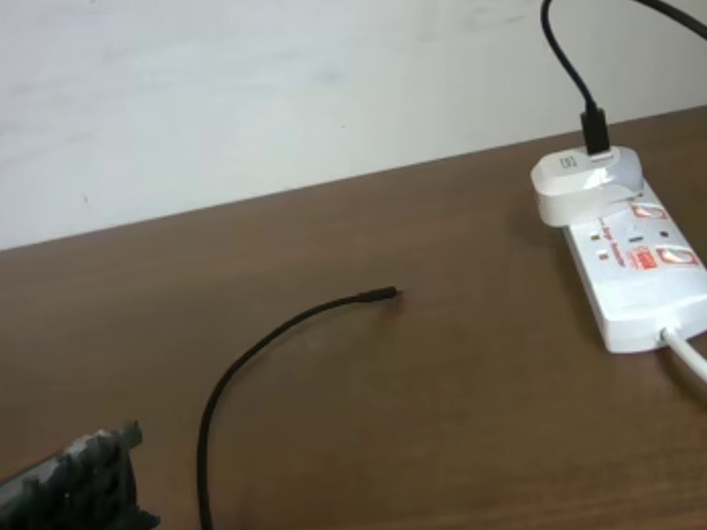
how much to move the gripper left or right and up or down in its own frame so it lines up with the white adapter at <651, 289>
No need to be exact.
10 centimeters to the right and 10 centimeters down

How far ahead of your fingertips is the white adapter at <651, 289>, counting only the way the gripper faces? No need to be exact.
23 centimeters

